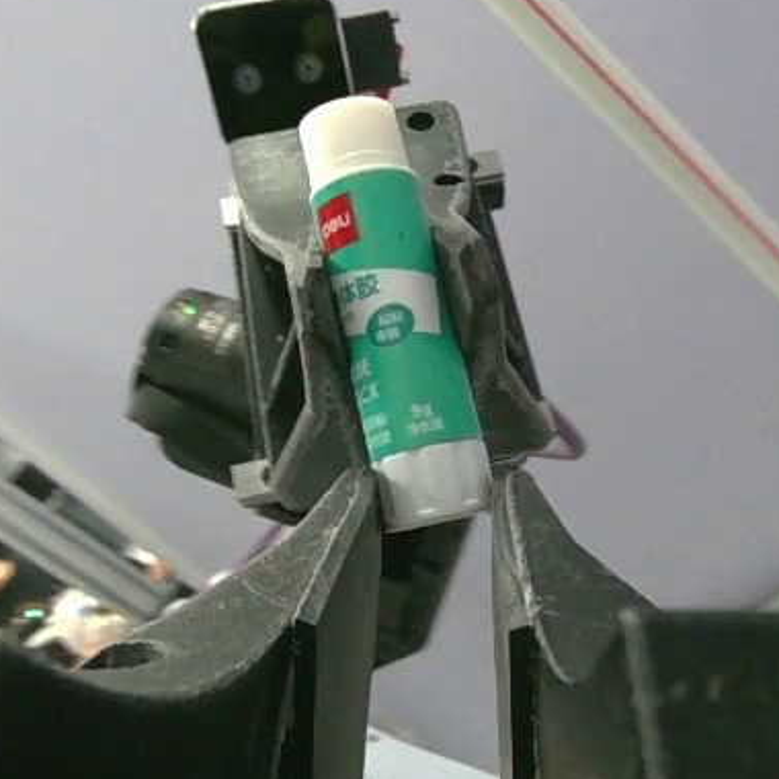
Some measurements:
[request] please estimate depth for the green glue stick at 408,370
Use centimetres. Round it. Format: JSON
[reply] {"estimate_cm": 14}
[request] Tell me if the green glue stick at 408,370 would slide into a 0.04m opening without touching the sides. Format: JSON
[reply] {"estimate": true}
